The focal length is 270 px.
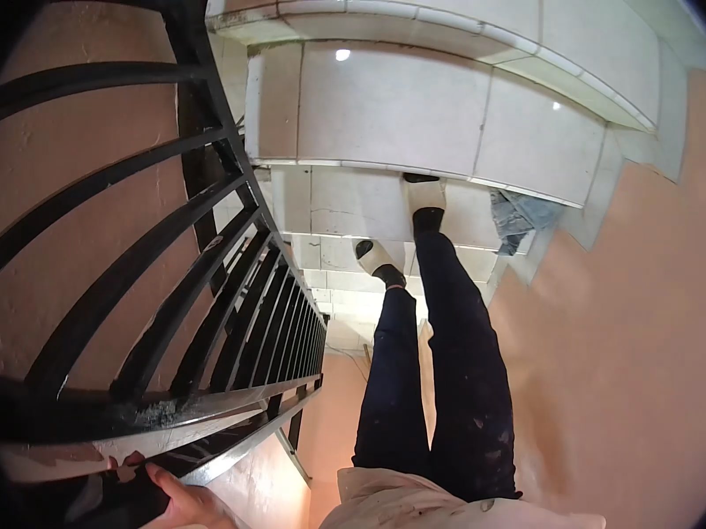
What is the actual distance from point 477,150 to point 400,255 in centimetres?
64.7

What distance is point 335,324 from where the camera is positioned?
2724 millimetres

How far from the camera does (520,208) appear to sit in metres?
0.717

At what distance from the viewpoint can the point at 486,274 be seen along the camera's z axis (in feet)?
3.805

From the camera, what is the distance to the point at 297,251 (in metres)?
1.136

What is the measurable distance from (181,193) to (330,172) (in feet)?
1.610

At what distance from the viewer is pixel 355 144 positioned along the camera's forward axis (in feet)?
1.780

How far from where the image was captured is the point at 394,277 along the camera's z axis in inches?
44.42

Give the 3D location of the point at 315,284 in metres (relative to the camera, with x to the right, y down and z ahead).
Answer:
(-0.206, 0.113, 1.496)

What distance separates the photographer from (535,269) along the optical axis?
2.630ft

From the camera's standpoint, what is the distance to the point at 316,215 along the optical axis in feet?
2.777

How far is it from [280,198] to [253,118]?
0.326 meters

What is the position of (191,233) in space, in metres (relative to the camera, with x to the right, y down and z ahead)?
(-0.268, -0.053, 0.393)

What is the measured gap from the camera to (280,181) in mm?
780

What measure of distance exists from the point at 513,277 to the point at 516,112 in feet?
2.301

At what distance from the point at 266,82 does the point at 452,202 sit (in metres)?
0.613

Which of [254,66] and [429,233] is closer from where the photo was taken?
[254,66]

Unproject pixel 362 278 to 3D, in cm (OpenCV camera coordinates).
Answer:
(5.0, 7.0, 141.2)

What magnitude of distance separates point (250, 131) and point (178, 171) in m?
0.258
